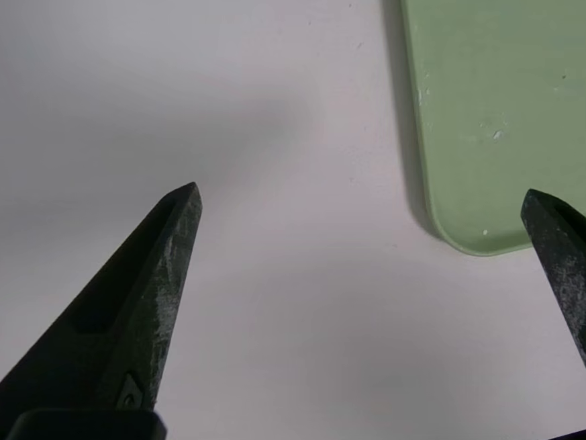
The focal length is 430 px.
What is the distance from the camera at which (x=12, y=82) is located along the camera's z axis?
0.206m

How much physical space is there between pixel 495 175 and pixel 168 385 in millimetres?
212

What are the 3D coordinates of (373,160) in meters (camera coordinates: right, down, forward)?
(0.043, -0.031, 0.224)

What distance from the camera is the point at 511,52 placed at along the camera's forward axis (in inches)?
8.49

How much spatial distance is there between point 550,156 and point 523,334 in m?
0.107

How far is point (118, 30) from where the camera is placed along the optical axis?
204 millimetres

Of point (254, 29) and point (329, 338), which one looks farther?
point (329, 338)

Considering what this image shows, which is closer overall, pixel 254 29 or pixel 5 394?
pixel 5 394

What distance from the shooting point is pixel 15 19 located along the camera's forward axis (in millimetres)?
201

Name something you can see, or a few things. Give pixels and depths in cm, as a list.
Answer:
- table (99, 106): 21.0 cm
- green tray (570, 73): 22.0 cm

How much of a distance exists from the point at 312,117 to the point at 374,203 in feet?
0.182

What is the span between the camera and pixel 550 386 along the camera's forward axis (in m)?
0.260

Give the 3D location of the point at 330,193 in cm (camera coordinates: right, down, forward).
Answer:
(2.0, -1.4, 22.6)

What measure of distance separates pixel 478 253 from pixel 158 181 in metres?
0.170

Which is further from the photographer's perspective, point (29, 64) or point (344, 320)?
point (344, 320)

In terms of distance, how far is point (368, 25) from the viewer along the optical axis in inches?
8.29

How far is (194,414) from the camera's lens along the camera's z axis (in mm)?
246

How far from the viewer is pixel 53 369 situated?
0.231 ft
